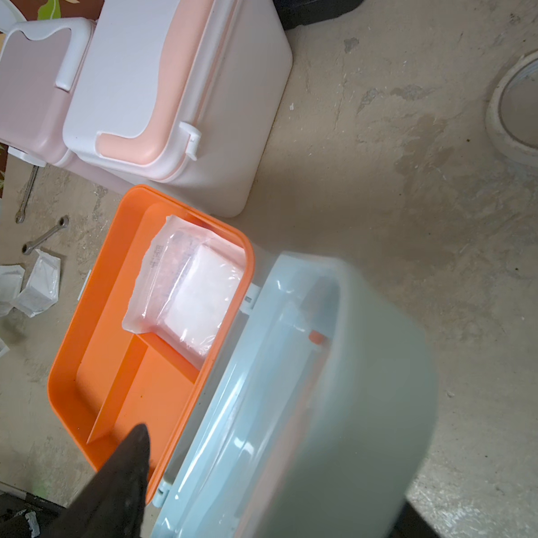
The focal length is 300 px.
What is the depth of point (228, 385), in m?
0.206
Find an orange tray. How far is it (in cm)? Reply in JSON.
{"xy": [123, 382], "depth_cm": 27.5}
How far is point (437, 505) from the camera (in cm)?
24.3
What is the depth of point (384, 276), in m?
0.288
